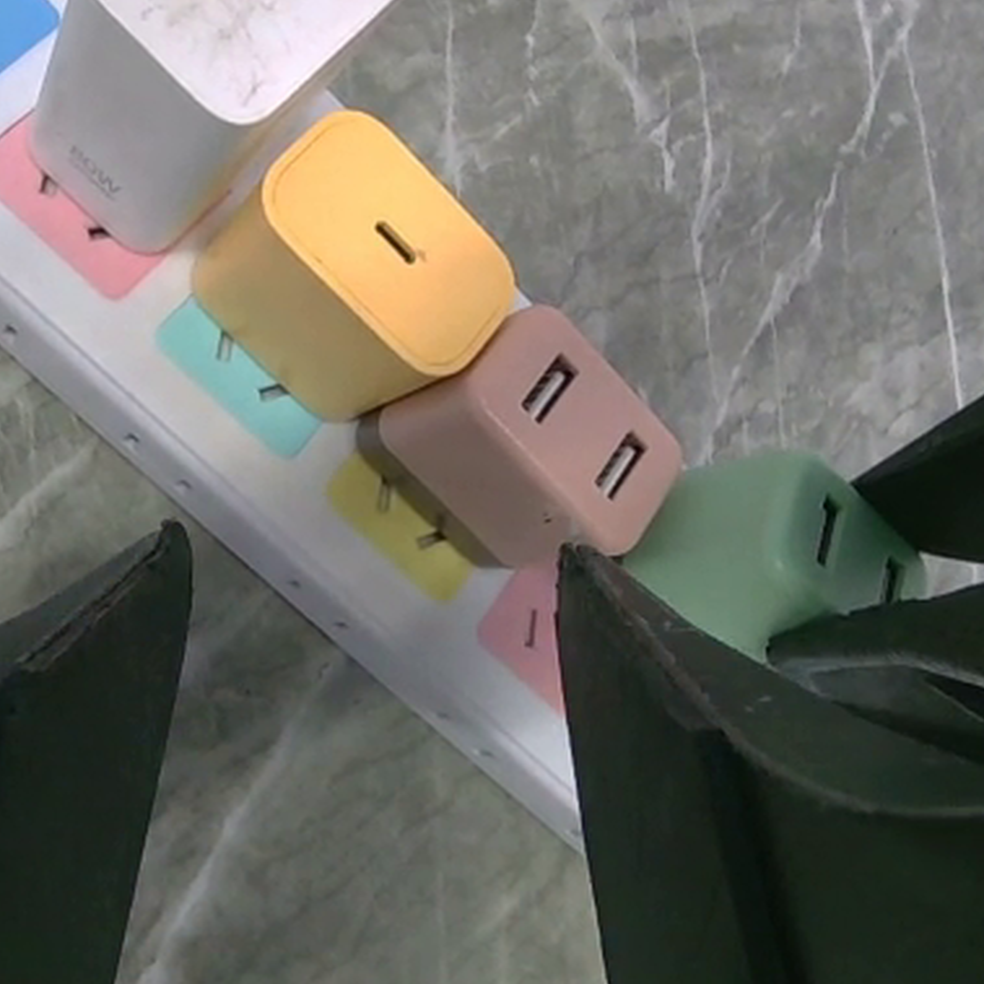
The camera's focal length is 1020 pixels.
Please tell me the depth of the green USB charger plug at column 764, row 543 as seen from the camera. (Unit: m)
0.158m
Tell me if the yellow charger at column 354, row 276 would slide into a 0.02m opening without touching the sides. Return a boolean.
False
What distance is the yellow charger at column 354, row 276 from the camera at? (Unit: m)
0.154m
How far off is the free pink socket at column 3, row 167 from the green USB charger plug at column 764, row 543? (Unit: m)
0.141m
